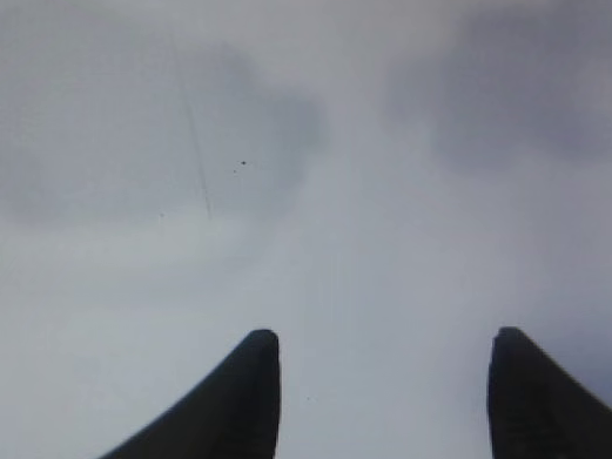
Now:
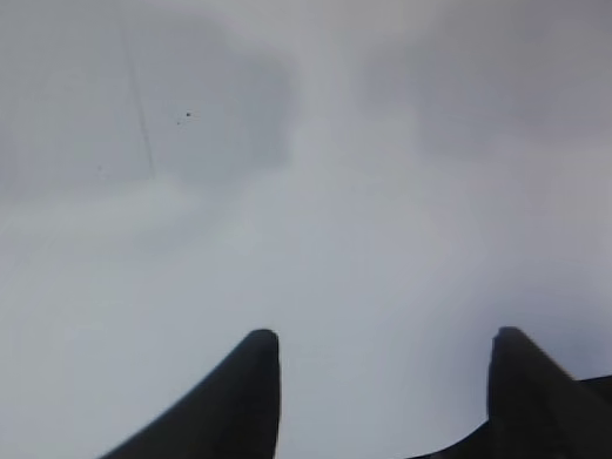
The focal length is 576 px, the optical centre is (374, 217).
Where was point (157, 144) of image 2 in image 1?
[212, 188]
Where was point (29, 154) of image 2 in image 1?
[95, 200]
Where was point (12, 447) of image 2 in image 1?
out of view
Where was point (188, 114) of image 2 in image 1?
[243, 163]
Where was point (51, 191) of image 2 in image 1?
[113, 234]
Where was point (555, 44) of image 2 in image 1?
[594, 81]
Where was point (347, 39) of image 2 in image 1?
[389, 84]
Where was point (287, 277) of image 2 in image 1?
[333, 314]
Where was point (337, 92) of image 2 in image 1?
[381, 134]
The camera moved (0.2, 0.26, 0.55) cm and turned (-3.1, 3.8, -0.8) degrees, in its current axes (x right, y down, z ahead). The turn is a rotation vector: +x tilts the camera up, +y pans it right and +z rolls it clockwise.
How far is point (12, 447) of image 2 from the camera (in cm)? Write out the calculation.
Match in image 1: out of view, so can't triangulate
Depth ≈ 22.3 cm
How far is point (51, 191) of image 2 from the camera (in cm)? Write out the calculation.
Match in image 1: (113, 234)
Lens distortion: small
With the camera's turn undone = (113, 234) rotated by (3.1, -3.8, 0.8) degrees = (65, 199)
Disparity in x = 65 - 51 = 14 px
Pixels from centre = 65 - 374 = -309 px
Depth = (focal length * move right - pixels from centre * move ahead) / disparity = (576 * 0.2 - (-309) * 0.55) / 14 = (115.2 - (-169.95)) / 14 = 285.15 / 14 = 20.4 cm
